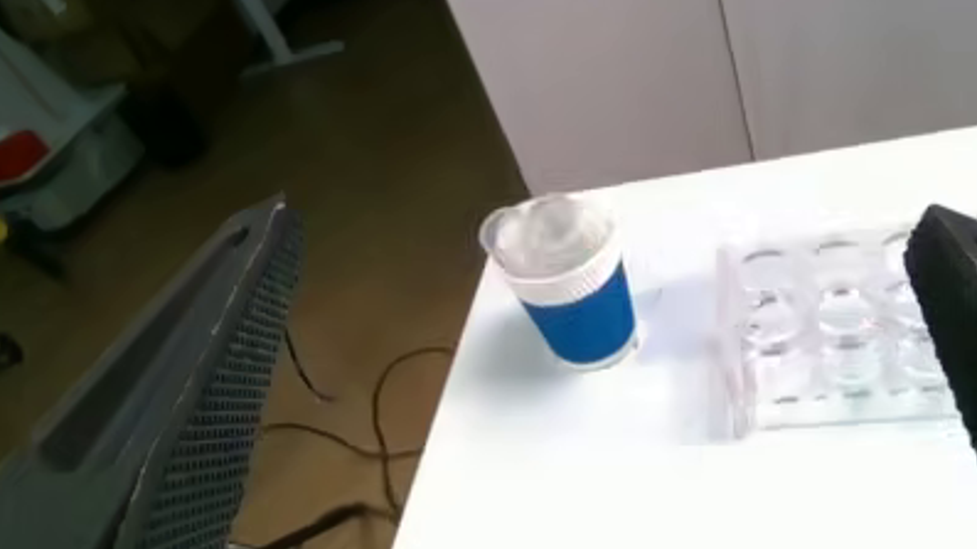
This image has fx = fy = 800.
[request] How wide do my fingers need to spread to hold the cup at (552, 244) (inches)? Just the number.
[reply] 2.6
